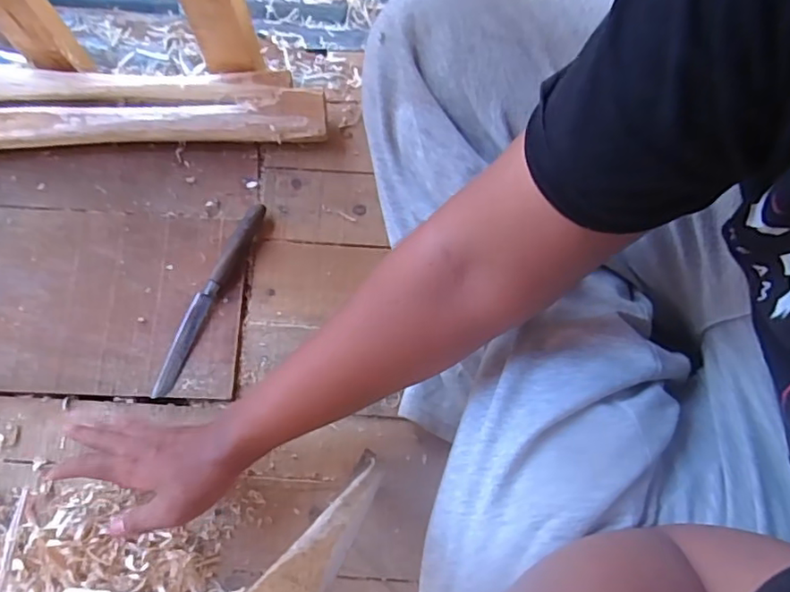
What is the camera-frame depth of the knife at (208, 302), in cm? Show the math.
Edge pixels: (263, 204), (151, 398)
Real size across the view: about 22.3 cm
Apparent size = sqrt((263 - 151)^2 + (398 - 204)^2) = 224 px
Focal length: about 570 px
Distance = focal length * real size / apparent size = 570 * 22.3 / 224 = 56.7 cm
